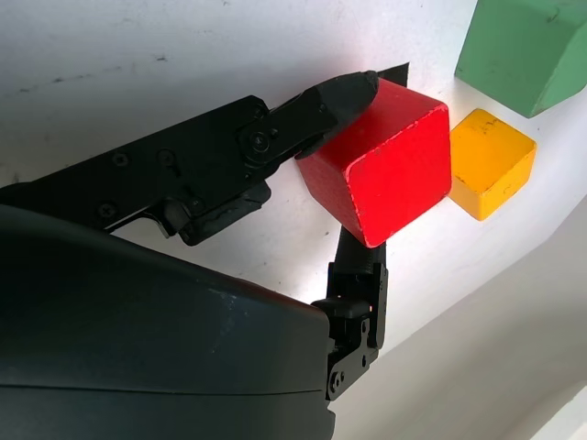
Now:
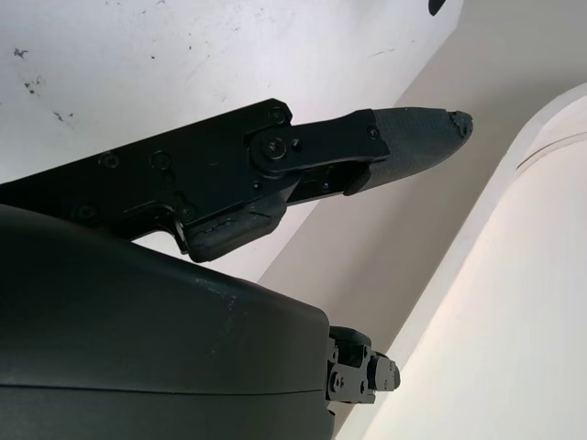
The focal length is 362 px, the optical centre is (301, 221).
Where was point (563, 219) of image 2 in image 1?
out of view
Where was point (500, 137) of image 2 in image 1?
[569, 363]
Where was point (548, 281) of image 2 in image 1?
out of view
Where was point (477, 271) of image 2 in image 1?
out of view
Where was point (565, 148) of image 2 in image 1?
out of view
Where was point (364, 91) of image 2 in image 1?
[438, 295]
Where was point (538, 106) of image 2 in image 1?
out of view
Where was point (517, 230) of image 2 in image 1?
out of view
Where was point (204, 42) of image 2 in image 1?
[294, 286]
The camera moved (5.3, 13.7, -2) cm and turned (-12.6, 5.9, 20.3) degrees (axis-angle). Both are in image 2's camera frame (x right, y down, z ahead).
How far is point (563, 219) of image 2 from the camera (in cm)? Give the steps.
Match in image 1: out of view, so can't triangulate
Estimated depth ~ 82.1 cm
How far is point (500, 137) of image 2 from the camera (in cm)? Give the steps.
Match in image 1: (569, 363)
Lens distortion: small
With the camera's turn undone = (569, 363) rotated by (12.6, -5.9, -20.3) degrees = (524, 189)
Disparity in y = 189 - 137 = 52 px
Pixels from centre = 189 - 221 = -32 px
Depth = (focal length * move down - pixels from centre * move ahead) / disparity = (362 * 13.7 - (-32) * (-2)) / 52 = (4959.4 - 64) / 52 = 4895.4 / 52 = 94.1 cm
